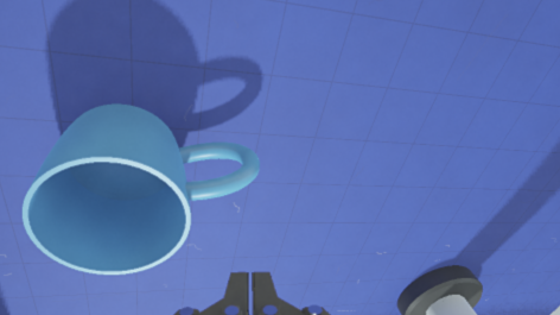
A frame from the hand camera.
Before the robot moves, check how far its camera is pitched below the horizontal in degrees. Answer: ~54 deg
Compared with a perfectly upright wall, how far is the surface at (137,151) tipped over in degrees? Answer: ~1 deg
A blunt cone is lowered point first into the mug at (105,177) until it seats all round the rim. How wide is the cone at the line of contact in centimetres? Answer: ~7.3 centimetres
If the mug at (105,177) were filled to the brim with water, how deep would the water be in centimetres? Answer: ~5.8 centimetres
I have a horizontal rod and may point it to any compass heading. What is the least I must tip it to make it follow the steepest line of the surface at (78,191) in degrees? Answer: ~81 deg
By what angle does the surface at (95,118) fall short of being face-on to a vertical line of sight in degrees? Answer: ~84 deg
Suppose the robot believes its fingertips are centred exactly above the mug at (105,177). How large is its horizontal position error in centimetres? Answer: ~6.1 centimetres
